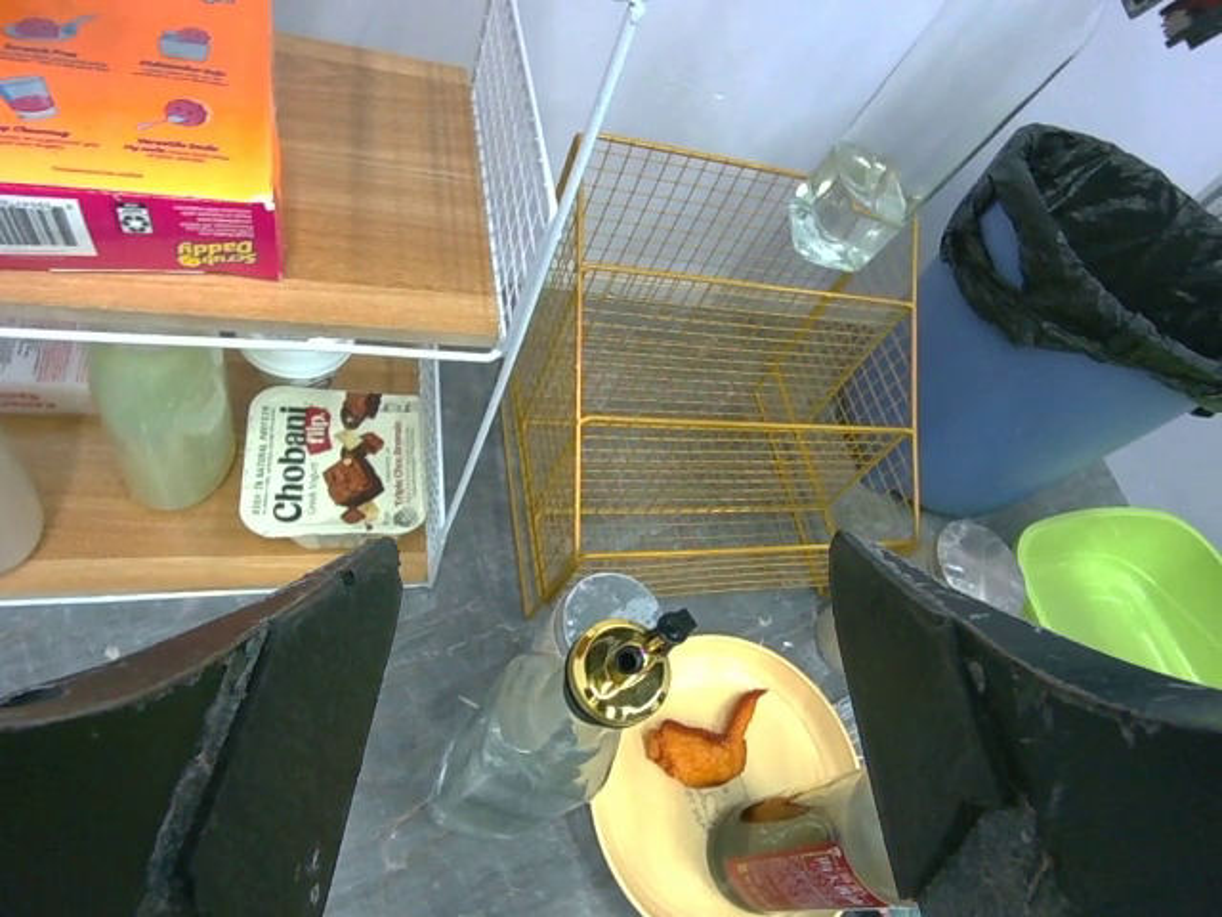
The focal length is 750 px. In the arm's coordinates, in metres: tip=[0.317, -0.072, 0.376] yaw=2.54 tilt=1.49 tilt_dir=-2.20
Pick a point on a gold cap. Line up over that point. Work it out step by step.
Gold cap: at (617, 669)
Where the gripper would land: (418, 838)
Gap right in the picture ≈ 0.028 m
Gap up in the picture ≈ 0.008 m
Picture right, in the arm's axes = (cos(yaw), sin(yaw)) = (cos(2.54), sin(2.54)) = (-0.824, 0.566)
Picture up, in the arm's axes = (-sin(yaw), cos(yaw)) = (-0.566, -0.824)
Move = gap right * picture right + gap up * picture up = 0.028 * (-0.824, 0.566) + 0.008 * (-0.566, -0.824) = (-0.028, 0.009) m
Goal = tip + move = (0.317, -0.072) + (-0.028, 0.009) = (0.289, -0.063) m
Length of the move = sqrt((-0.028)^2 + 0.009^2) = 0.029 m
Lined up to begin with (within 0.02 m)? 0.029 >= 0.02, so no
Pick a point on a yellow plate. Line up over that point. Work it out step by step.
Yellow plate: at (652, 822)
Where the gripper would land: (418, 838)
Gap right in the picture ≈ 0.144 m
Gap up in the picture ≈ 0.015 m
Picture right, in the arm's axes = (cos(yaw), sin(yaw)) = (cos(2.54), sin(2.54)) = (-0.824, 0.566)
Picture up, in the arm's axes = (-sin(yaw), cos(yaw)) = (-0.566, -0.824)
Move = gap right * picture right + gap up * picture up = 0.144 * (-0.824, 0.566) + 0.015 * (-0.566, -0.824) = (-0.127, 0.069) m
Goal = tip + move = (0.317, -0.072) + (-0.127, 0.069) = (0.190, -0.003) m
Length of the move = sqrt((-0.127)^2 + 0.069^2) = 0.145 m
Lined up to begin with (within 0.02 m)? 0.145 >= 0.02, so no
